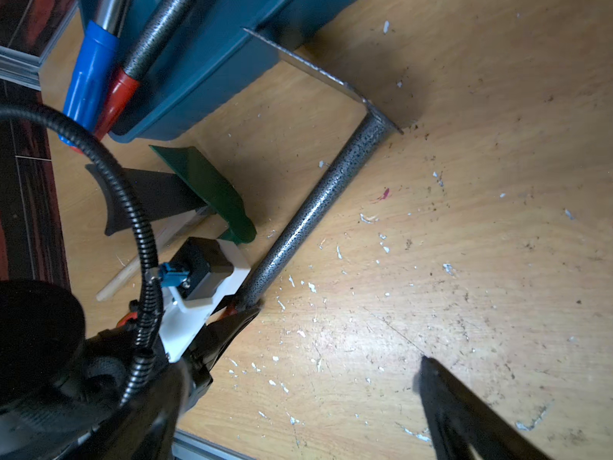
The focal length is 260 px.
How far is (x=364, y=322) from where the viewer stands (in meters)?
0.235

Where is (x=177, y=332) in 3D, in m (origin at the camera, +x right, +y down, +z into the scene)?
(-0.096, 0.071, 0.188)

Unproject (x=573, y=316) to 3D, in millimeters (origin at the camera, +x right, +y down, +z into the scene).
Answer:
(167, 50, 169)

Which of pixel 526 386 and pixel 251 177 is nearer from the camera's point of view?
pixel 526 386

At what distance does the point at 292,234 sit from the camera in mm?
249

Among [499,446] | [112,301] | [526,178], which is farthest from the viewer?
[112,301]

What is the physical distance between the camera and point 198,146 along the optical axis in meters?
0.325

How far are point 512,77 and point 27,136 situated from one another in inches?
37.36

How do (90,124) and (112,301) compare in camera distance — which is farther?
(112,301)

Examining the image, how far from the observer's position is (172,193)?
0.829 ft

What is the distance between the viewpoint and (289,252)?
256 millimetres

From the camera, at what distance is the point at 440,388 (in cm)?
8.7

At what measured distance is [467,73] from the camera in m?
0.184

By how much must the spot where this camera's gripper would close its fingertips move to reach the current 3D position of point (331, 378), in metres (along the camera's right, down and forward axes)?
(0.029, 0.086, 0.161)

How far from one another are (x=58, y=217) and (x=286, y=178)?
727mm

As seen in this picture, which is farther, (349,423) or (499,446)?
(349,423)

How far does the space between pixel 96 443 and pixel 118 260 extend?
19.36 inches

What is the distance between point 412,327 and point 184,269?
0.594 feet

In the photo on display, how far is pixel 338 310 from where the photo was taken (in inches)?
9.72

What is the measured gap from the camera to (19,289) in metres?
0.122

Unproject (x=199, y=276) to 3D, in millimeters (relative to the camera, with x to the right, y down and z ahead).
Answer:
(-69, 28, 163)

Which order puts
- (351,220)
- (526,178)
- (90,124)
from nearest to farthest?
(526,178) < (351,220) < (90,124)

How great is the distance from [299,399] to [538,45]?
33.5cm

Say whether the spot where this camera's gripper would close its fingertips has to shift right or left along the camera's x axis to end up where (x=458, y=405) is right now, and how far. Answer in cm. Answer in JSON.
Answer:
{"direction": "right", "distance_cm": 4.8}

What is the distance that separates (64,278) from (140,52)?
64.8cm

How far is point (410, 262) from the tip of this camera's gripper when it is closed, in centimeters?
14.8

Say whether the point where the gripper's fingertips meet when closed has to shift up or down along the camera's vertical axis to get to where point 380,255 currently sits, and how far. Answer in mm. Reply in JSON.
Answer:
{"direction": "up", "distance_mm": 30}
